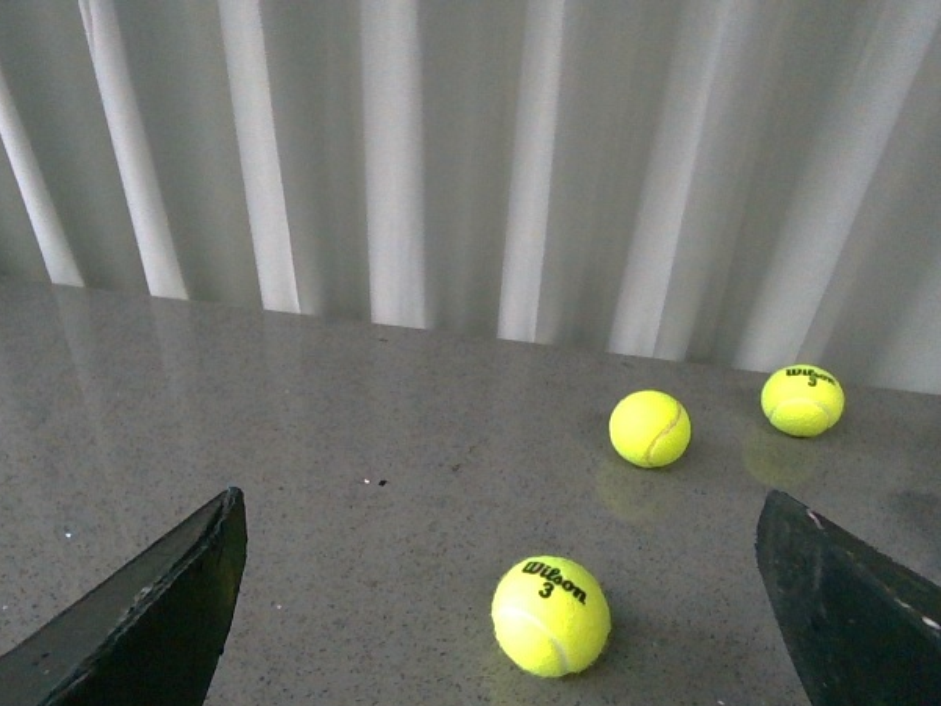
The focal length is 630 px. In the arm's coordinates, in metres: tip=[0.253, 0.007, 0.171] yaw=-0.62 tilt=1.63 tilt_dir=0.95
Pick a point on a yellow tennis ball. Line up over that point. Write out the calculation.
Yellow tennis ball: pixel (550, 614)
Going straight down, the gripper lands: below the picture
Offset right in the picture: about 0.058 m
Offset up in the picture: about 0.168 m
Picture right, in the arm's axes = (cos(yaw), sin(yaw)) = (cos(-0.62), sin(-0.62)) = (0.814, -0.581)
Picture up, in the arm's axes = (-sin(yaw), cos(yaw)) = (0.581, 0.814)
Move = offset right * picture right + offset up * picture up = 0.058 * (0.814, -0.581) + 0.168 * (0.581, 0.814) = (0.145, 0.103) m
New position = tip + move = (0.253, 0.007) + (0.145, 0.103) = (0.398, 0.110) m
Distance to move = sqrt(0.145^2 + 0.103^2) = 0.178 m
Lined up before moving (within 0.02 m)? 0.178 >= 0.02, so no
